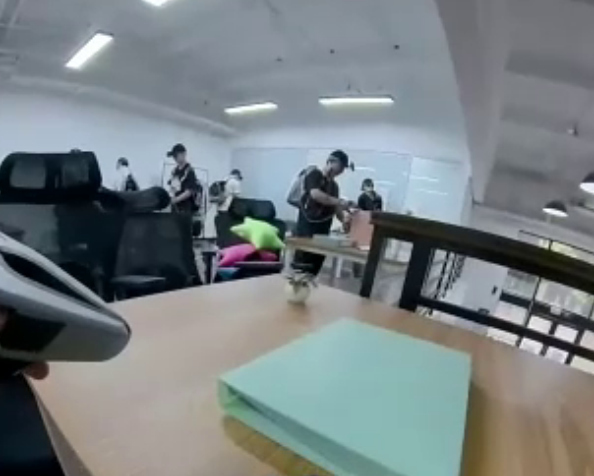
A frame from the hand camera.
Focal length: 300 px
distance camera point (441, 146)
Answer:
About 4.703 m
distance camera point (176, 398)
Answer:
About 0.276 m
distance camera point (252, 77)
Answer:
About 5.029 m
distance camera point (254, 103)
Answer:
About 5.580 m
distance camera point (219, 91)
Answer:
About 5.446 m
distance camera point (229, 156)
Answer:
About 6.752 m
